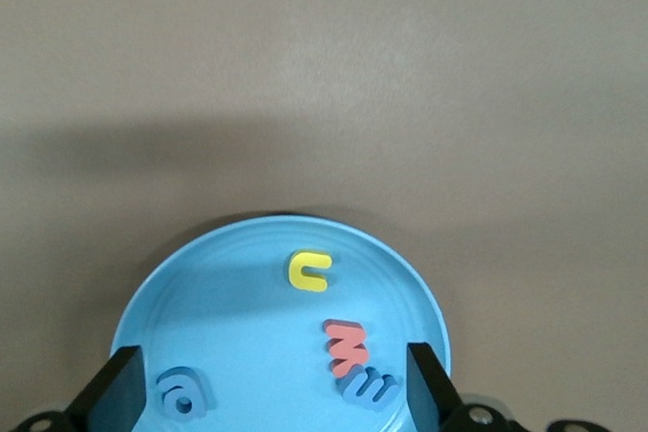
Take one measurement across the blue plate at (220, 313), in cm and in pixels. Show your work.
Physical size ≈ 19.0 cm
Opposite edges: (115, 338), (447, 338)
Apparent size = 447 - 115 = 332 px
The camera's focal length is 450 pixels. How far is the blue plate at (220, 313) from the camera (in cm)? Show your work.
Depth = focal length · physical size / apparent size = 450 · 19.0 / 332 = 25.8 cm
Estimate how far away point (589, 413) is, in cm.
30.8
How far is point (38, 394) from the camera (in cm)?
27.2
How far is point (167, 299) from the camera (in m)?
0.258
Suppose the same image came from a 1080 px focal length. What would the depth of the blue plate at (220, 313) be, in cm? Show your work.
Depth = focal length · physical size / apparent size = 1080 · 19.0 / 332 = 61.8 cm
